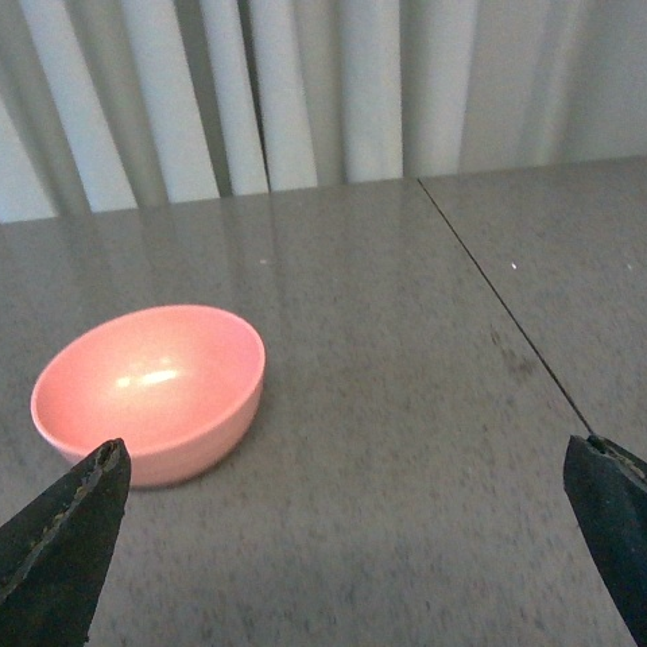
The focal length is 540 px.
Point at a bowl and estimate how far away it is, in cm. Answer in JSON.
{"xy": [165, 378], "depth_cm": 37.6}
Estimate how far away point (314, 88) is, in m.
0.619
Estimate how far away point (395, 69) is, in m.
0.596
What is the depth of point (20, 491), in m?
0.314
